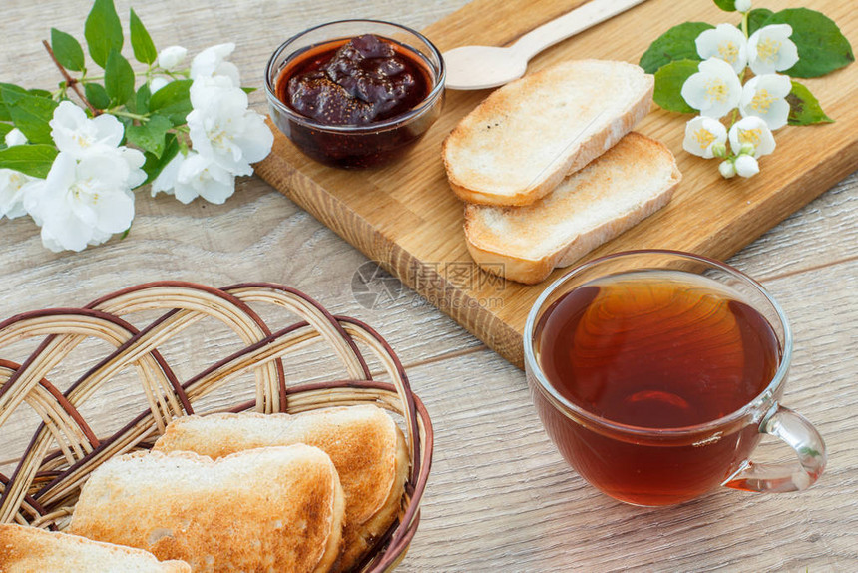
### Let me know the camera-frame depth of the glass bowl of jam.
About 60.3 cm from the camera.

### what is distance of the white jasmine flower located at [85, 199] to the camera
It's roughly 57.5 cm from the lens.

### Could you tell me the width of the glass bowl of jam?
Looks like 8.1 cm.

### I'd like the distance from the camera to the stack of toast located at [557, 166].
Somewhere near 59.3 cm.

